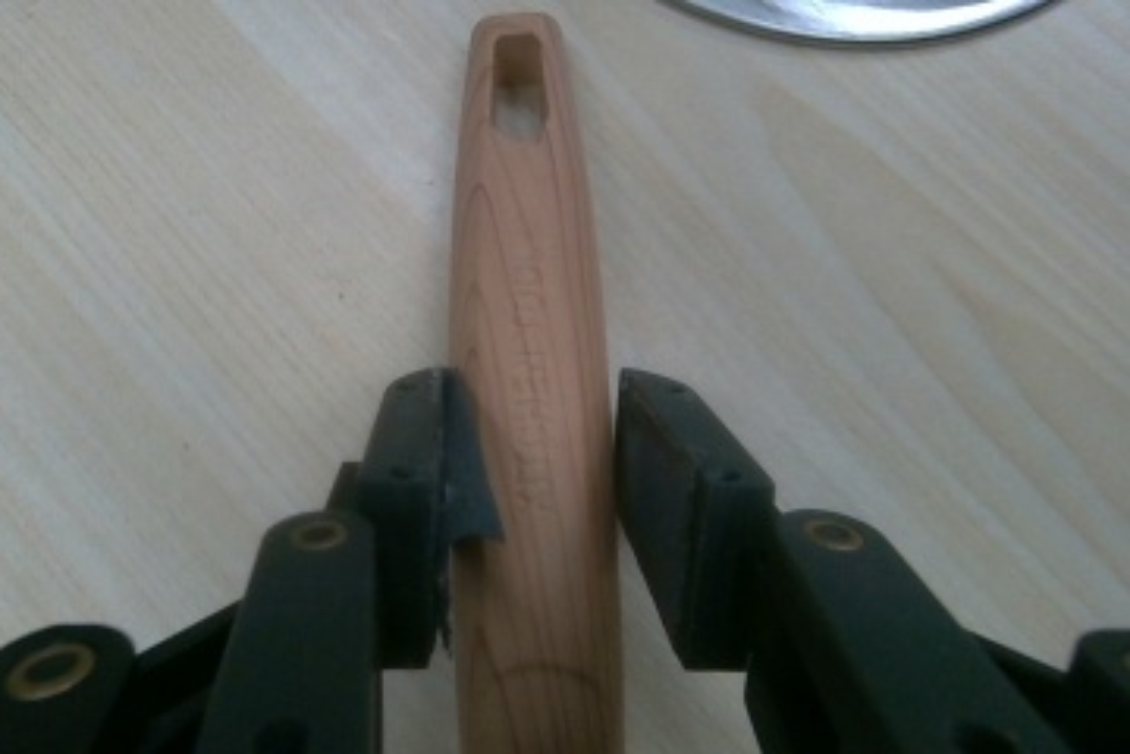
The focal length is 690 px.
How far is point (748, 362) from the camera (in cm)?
11.8
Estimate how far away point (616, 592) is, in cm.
8.7
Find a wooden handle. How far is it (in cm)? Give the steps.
Location: (532, 582)
Edge pixels: (469, 387), (607, 381)
Size in the image = √((607 − 469)² + (387 − 381)²) = 138 px
Physical size ≈ 1.8 cm
Distance = focal length × physical size / size in the image = 690 × 1.8 / 138 = 9.0 cm
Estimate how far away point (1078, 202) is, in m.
0.122
